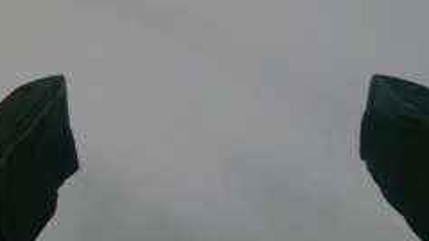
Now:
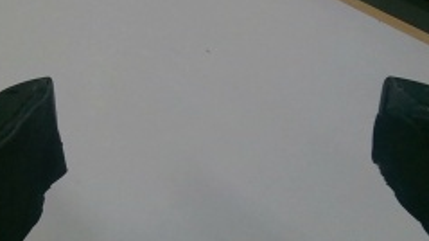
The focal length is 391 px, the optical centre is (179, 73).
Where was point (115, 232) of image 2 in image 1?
[78, 180]
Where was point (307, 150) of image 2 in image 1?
[291, 81]
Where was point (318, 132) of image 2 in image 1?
[304, 62]
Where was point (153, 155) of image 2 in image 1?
[121, 102]
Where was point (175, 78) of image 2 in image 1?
[147, 23]
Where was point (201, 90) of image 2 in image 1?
[176, 33]
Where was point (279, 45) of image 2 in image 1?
out of view
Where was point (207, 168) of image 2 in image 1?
[179, 109]
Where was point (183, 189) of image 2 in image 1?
[152, 132]
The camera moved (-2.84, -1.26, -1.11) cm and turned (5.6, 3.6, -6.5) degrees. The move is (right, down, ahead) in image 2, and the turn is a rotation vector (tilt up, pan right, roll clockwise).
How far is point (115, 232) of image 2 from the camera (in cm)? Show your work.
Match in image 1: (78, 180)
Lens distortion: small
Without the rotation = (78, 180) rotated by (-5.6, -3.6, 6.5) degrees = (33, 210)
Disparity in x = 33 - 115 = -82 px
Pixels from centre = 33 - 179 = -146 px
Depth = (focal length × move right - pixels from centre × move ahead) / disparity = (391 × (-2.84) - (-146) × (-1.11)) / (-82) = (-1110.44 - 162.06) / (-82) = -1272.5 / (-82) = 15.5 cm
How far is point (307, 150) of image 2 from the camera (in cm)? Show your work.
Match in image 1: (291, 81)
Lens distortion: small
Without the rotation = (291, 81) rotated by (-5.6, -3.6, 6.5) degrees = (262, 130)
Disparity in x = 262 - 307 = -45 px
Pixels from centre = 262 - 179 = 83 px
Depth = (focal length × move right - pixels from centre × move ahead) / disparity = (391 × (-2.84) - 83 × (-1.11)) / (-45) = (-1110.44 - (-92.13)) / (-45) = -1018.31 / (-45) = 22.6 cm
